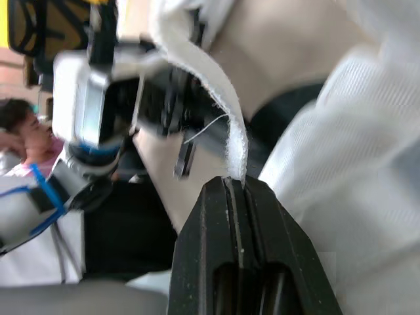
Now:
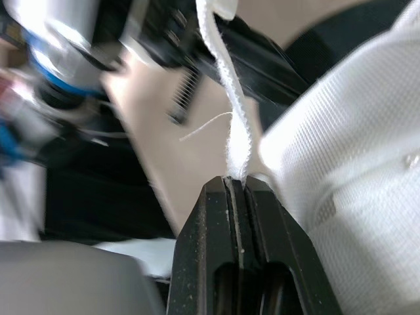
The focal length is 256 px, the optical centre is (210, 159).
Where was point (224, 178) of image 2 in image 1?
on the gripper
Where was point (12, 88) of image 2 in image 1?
[60, 155]
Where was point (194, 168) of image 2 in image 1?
hidden
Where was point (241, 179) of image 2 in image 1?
on the gripper
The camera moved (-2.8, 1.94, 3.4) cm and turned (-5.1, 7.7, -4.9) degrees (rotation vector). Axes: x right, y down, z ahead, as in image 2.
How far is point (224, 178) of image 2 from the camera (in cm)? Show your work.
In image 1: it moves with the camera, so can't triangulate
Estimated depth: about 8.6 cm
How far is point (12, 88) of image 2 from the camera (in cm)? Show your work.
In image 1: (60, 155)
Lens distortion: small
Without the rotation = (60, 155) rotated by (5.1, -7.7, 4.9) degrees = (10, 115)
Parallax in y = 115 - 88 = 27 px
Pixels from centre = 115 - 159 = -44 px
Depth = (focal length * move down - pixels from centre * move ahead) / parallax = (256 * 1.94 - (-44) * 3.4) / 27 = (496.64 - (-149.6)) / 27 = 646.24 / 27 = 23.9 cm
